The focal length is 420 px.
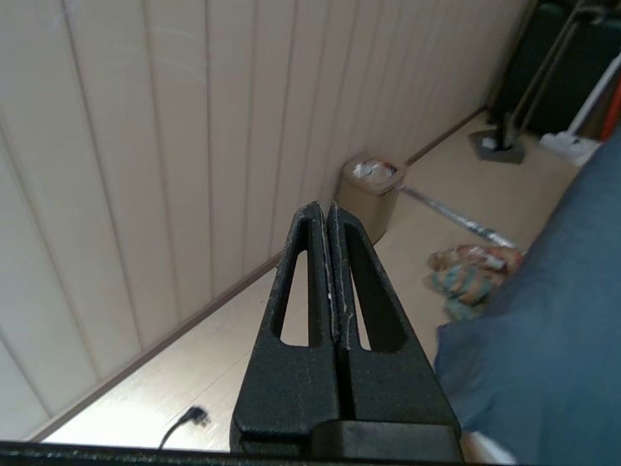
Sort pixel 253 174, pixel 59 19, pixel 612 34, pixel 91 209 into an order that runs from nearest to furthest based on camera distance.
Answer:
pixel 59 19, pixel 91 209, pixel 253 174, pixel 612 34

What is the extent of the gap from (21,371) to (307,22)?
2.646 ft

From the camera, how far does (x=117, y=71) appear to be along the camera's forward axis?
1.836 ft

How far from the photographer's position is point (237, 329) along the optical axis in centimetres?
110.9

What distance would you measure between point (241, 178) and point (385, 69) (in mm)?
482

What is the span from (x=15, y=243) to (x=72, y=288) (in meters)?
0.14

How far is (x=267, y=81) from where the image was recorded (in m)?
0.77

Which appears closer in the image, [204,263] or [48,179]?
[48,179]

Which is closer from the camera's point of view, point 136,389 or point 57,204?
point 57,204

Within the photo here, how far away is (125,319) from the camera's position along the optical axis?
0.83 meters

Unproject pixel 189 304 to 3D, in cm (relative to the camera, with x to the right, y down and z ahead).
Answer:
(-28.0, 16.5, 96.0)

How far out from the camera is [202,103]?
68.7 centimetres

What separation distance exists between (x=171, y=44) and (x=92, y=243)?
341mm

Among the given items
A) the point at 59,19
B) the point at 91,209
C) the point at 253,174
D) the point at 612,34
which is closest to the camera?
the point at 59,19

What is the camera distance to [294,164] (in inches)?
38.42

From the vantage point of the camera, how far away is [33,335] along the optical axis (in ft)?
2.25

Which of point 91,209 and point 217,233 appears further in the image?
point 217,233

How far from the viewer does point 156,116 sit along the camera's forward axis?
63.8 cm

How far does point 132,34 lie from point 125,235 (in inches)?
12.93

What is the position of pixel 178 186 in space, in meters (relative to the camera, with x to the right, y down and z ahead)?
(-0.238, -0.083, 0.745)

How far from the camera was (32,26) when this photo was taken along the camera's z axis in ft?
1.52

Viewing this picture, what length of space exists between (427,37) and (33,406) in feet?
4.11

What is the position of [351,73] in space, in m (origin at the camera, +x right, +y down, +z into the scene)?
(0.091, -0.359, 0.955)
